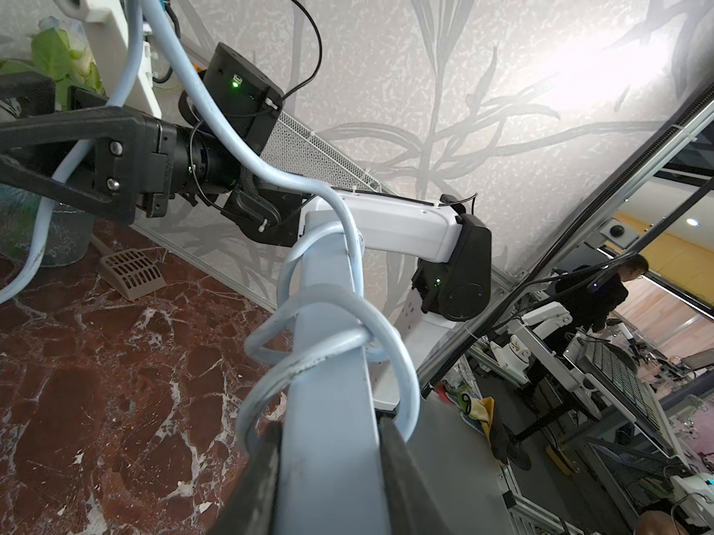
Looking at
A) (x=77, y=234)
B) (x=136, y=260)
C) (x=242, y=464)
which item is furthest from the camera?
(x=136, y=260)

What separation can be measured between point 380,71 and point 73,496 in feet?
2.513

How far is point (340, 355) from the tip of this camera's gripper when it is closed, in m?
0.023

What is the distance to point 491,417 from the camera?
2.883ft

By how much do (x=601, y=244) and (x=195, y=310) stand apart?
2.901ft

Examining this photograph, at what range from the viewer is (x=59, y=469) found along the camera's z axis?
315 mm

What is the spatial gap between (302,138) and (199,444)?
0.551 meters

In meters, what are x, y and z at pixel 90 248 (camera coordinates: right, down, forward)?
(-0.517, -0.033, 0.537)

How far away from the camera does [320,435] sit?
0.080 m

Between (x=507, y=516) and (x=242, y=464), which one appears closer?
(x=242, y=464)

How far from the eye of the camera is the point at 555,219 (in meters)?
0.724

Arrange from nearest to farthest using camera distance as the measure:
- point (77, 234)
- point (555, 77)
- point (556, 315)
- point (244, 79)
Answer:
point (244, 79), point (77, 234), point (555, 77), point (556, 315)

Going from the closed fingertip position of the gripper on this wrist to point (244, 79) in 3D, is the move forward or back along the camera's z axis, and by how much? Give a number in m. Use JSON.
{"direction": "forward", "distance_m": 0.144}

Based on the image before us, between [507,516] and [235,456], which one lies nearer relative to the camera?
[235,456]

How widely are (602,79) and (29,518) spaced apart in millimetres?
1038

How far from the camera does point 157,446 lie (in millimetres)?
389

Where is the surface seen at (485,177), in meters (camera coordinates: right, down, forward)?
(0.280, -0.186, 0.688)

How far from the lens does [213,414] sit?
46.6 centimetres

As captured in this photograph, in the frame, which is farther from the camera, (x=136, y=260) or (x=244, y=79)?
(x=136, y=260)

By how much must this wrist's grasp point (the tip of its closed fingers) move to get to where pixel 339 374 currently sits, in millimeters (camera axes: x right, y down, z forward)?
(2, -18, 1)

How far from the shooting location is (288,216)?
0.300m

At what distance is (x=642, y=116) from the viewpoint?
0.636 m

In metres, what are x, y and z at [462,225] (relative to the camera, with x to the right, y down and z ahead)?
(0.115, -0.044, 0.342)

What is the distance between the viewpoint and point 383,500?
6.8 cm

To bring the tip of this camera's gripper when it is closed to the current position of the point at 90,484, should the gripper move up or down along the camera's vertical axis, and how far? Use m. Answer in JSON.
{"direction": "down", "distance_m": 0.186}

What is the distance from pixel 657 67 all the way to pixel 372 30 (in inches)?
20.87

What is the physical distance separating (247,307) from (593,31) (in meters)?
0.847
